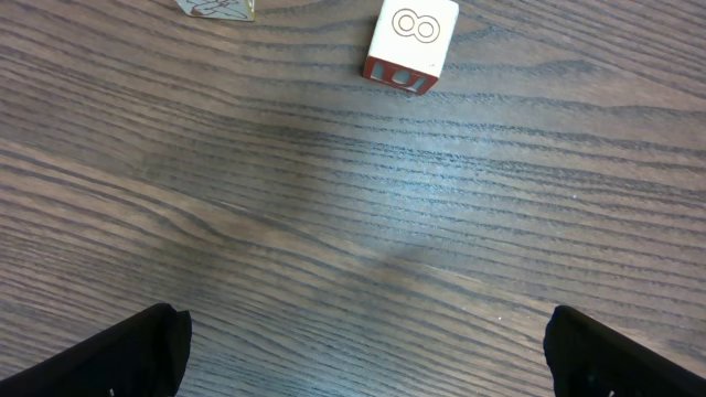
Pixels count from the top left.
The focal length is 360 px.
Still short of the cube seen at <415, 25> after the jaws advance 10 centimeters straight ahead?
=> No.
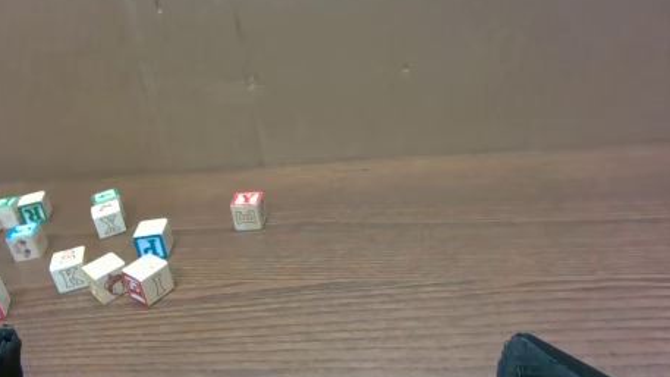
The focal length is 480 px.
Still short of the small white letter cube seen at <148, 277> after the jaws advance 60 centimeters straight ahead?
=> No.
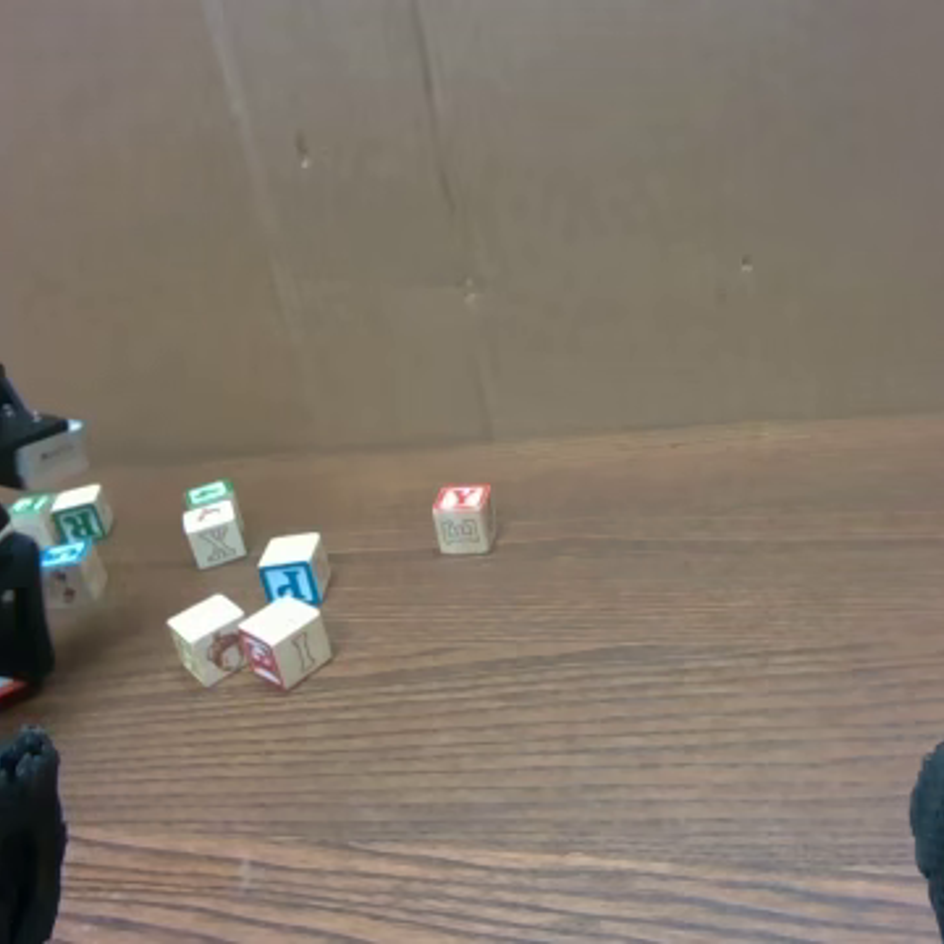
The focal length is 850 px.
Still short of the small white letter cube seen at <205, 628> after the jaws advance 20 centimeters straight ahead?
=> Yes.
